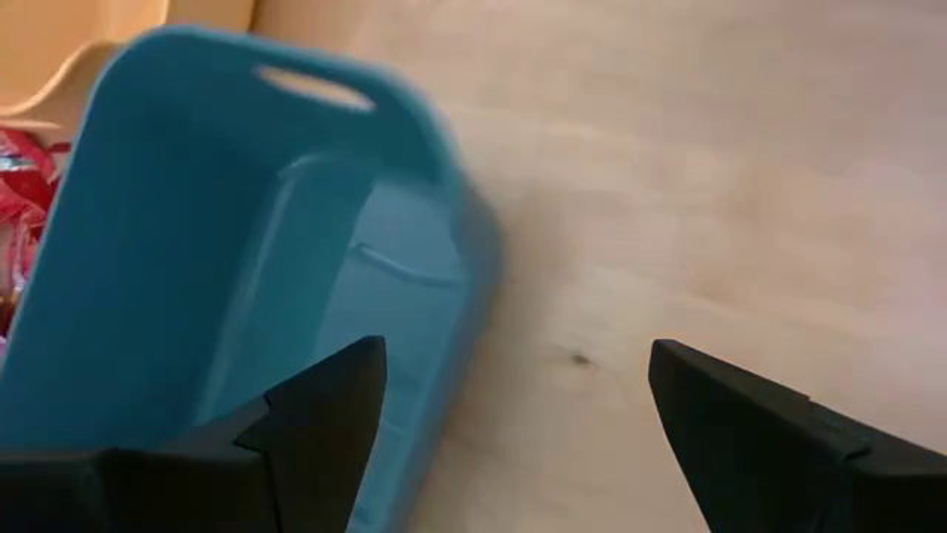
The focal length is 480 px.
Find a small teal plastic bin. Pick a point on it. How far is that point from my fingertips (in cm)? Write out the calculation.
Where the fingertips would meet: pixel (522, 351), depth ~ 10.9 cm
Small teal plastic bin: pixel (271, 230), depth ~ 21.8 cm
Forward = object depth - fingertip depth = 21.8 - 10.9 = 10.9 cm
Right of the fingertips ~ -10.4 cm
Down from the fingertips ~ -3.6 cm
Straight-line distance = sqrt(forward**2 + right**2 + down**2) = sqrt(10.9**2 + (-10.4)**2 + (-3.6)**2) = 15.5 cm
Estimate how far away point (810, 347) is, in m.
0.146
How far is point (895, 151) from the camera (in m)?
0.143
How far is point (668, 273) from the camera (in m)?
0.163
